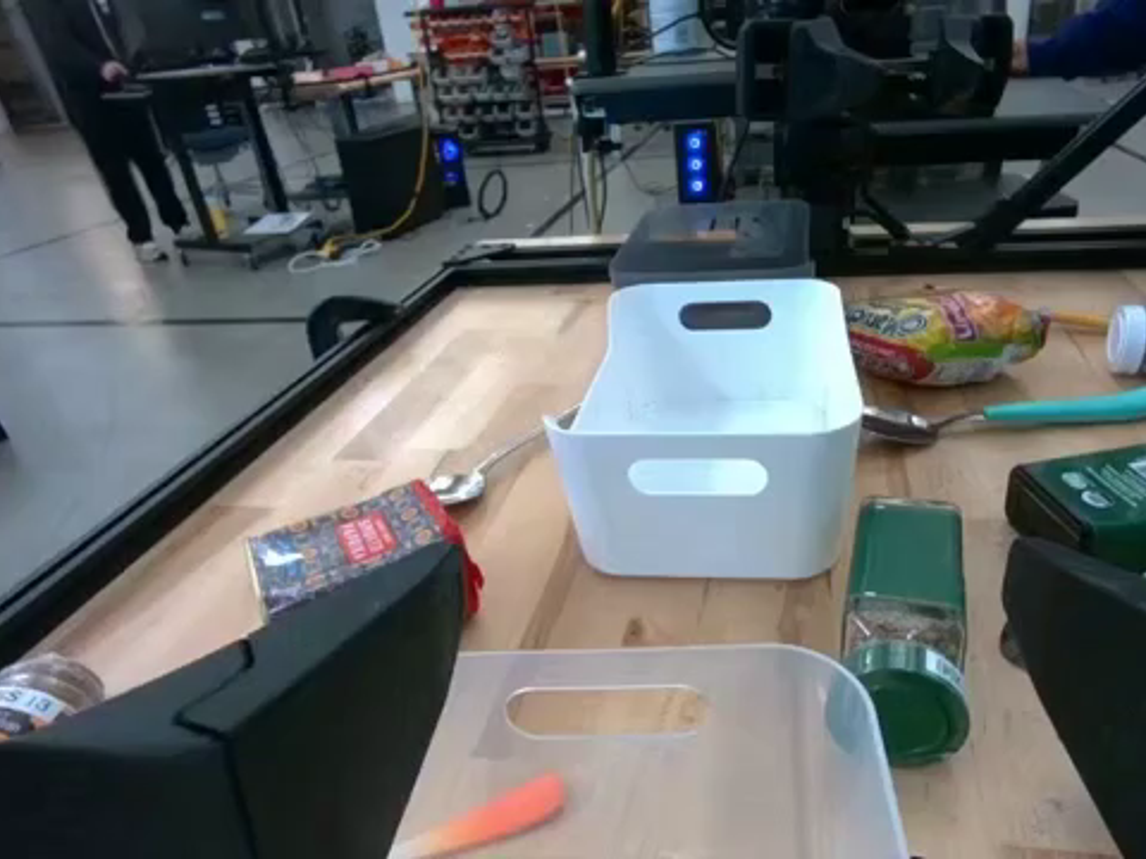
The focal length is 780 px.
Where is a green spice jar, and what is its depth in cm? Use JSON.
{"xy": [906, 597], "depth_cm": 27.4}
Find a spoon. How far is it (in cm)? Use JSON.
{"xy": [459, 487], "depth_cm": 42.6}
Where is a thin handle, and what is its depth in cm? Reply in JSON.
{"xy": [1140, 404], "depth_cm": 44.5}
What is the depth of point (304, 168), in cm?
474.1
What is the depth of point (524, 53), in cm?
503.5
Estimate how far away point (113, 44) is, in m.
3.339
